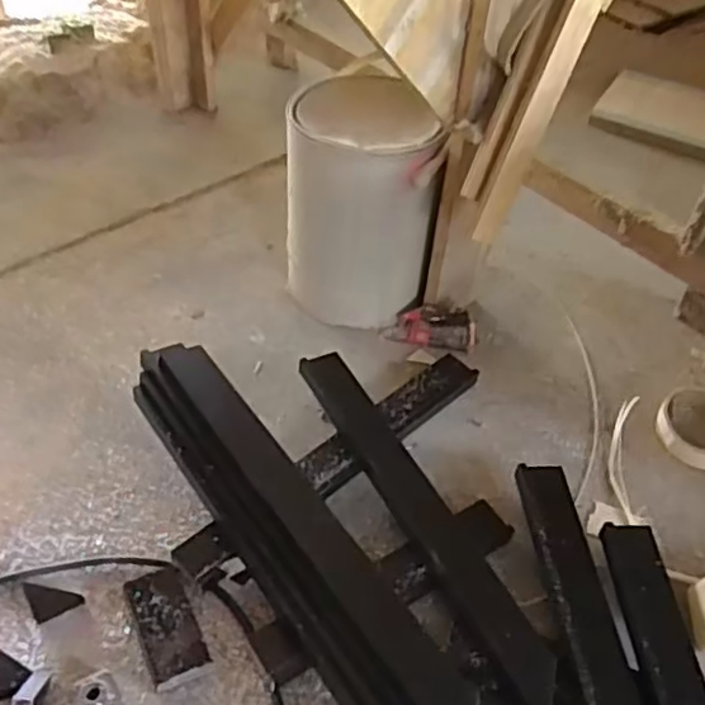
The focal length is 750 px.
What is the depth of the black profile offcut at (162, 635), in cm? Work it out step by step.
Endpoints: (147, 572), (186, 681)
True span ~ 9.7 cm
Span in the image = sqrt((186 - 147)**2 + (681 - 572)**2) = 116 px
Distance from the camera = focal length * true span / span in the image = 750 * 9.7 / 116 = 62.7 cm
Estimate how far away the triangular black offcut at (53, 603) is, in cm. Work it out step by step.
Endpoints: (25, 599), (84, 599)
True span ~ 5.1 cm
Span in the image = 84 - 25 = 59 px
Distance from the camera = focal length * true span / span in the image = 750 * 5.1 / 59 = 64.8 cm
